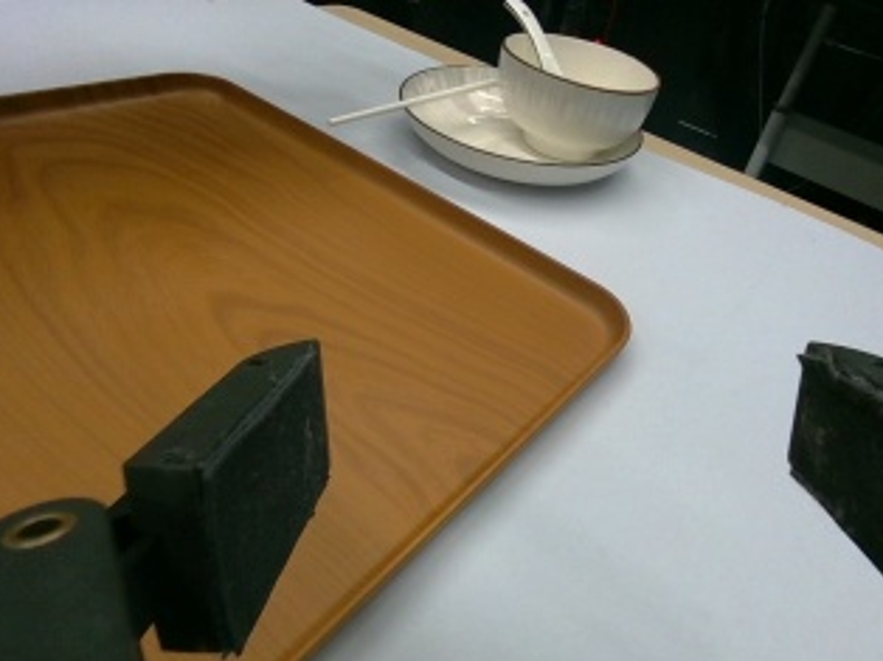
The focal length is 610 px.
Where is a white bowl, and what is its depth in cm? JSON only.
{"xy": [580, 111], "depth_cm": 39.3}
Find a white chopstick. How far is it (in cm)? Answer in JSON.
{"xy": [437, 97], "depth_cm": 42.8}
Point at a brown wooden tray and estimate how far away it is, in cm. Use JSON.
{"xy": [158, 232], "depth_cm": 30.1}
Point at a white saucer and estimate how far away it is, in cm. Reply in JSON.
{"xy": [476, 116], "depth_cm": 47.7}
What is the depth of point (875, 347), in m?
0.349
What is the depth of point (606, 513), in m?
0.225
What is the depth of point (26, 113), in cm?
36.0
